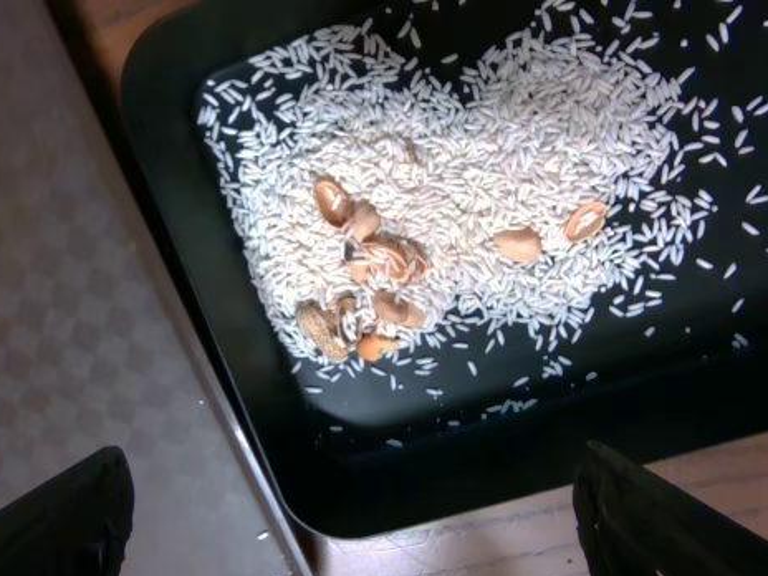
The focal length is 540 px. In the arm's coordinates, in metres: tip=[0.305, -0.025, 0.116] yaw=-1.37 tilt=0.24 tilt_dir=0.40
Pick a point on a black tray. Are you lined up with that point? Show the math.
Black tray: pixel (684, 394)
Where the gripper would land: (358, 324)
Offset right in the picture ≈ 0.128 m
Offset up in the picture ≈ -0.025 m
Picture right, in the arm's axes = (cos(yaw), sin(yaw)) = (cos(-1.37), sin(-1.37)) = (0.199, -0.980)
Picture up, in the arm's axes = (-sin(yaw), cos(yaw)) = (0.980, 0.199)
Move = offset right * picture right + offset up * picture up = 0.128 * (0.199, -0.980) + (-0.025) * (0.980, 0.199) = (0.001, -0.130) m
New position = tip + move = (0.305, -0.025) + (0.001, -0.130) = (0.306, -0.155) m
Distance to move = sqrt(0.001^2 + (-0.130)^2) = 0.130 m
Lined up (within 0.02 m)? 0.130 >= 0.02, so no
